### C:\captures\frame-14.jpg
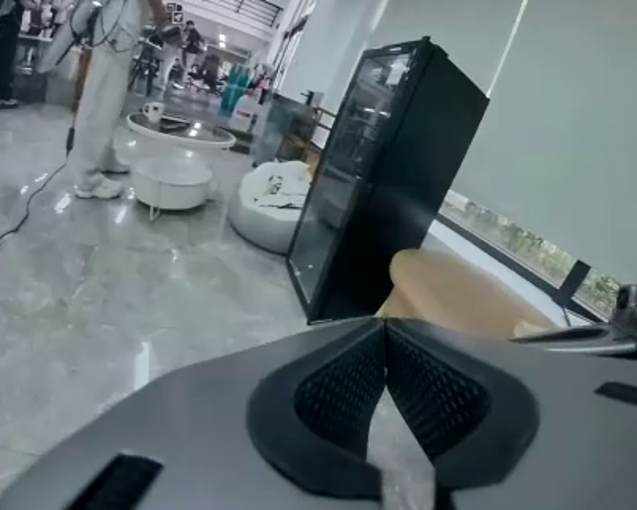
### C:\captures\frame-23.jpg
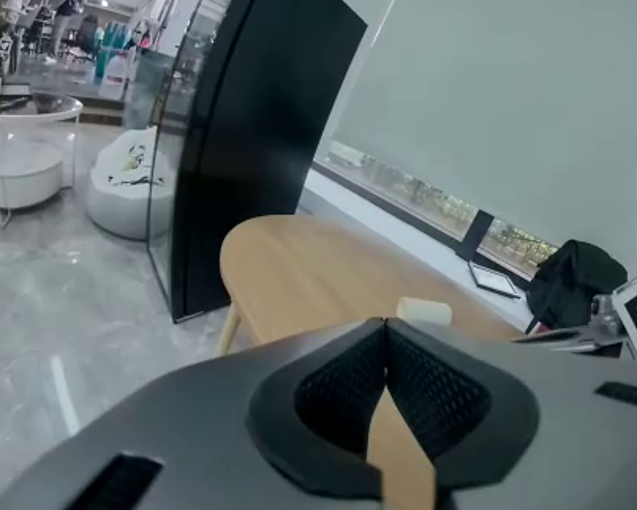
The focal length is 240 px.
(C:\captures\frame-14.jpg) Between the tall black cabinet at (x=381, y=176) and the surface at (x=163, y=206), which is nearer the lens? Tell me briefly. The tall black cabinet at (x=381, y=176) sits closer.
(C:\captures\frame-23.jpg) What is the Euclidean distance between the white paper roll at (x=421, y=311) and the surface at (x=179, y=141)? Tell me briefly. My estimate is 0.63 m.
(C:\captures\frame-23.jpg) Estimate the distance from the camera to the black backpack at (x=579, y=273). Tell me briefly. Somewhere near 0.53 m.
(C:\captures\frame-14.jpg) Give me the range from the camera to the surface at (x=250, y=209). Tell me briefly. Around 1.26 m.
